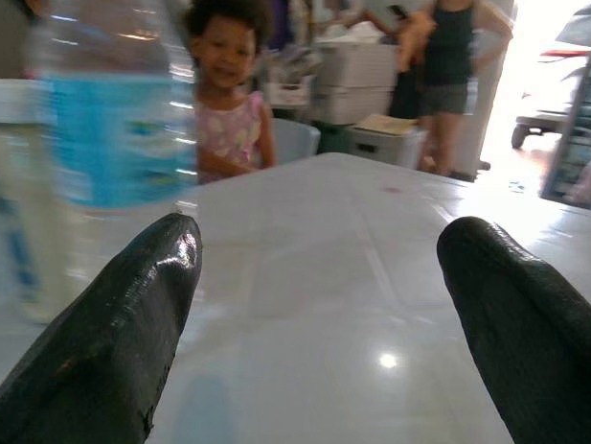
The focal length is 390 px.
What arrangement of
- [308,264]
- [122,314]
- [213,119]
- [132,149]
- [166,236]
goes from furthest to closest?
[213,119] > [308,264] > [132,149] > [166,236] > [122,314]

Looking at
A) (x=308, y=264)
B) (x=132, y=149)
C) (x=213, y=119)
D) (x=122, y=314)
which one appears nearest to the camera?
(x=122, y=314)

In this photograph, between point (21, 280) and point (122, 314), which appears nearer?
point (122, 314)

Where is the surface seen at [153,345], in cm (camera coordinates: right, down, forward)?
(-2.6, 2.2, 7.0)

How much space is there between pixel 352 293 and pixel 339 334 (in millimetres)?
50

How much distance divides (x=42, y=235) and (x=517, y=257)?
0.23 metres

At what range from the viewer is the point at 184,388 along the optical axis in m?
0.20

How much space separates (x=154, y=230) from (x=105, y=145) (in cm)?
9.8

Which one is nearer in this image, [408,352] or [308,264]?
[408,352]

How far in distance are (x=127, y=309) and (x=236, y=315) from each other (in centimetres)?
20.5

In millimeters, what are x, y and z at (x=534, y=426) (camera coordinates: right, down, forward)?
(41, 35, 68)

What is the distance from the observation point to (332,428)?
188mm

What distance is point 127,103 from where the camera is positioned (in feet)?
0.52

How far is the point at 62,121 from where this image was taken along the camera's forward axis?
0.16 m

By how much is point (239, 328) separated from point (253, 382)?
4.6 centimetres

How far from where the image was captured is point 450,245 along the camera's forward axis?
0.319 ft

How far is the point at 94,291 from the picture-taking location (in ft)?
0.22

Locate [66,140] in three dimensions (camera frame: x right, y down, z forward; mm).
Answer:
(-96, -34, 163)

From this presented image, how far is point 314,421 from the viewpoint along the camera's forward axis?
19.1 centimetres

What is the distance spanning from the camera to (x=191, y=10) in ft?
2.81

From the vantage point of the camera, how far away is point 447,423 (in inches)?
7.73

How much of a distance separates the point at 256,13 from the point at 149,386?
0.93 meters

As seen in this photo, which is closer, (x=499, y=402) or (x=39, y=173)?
(x=499, y=402)
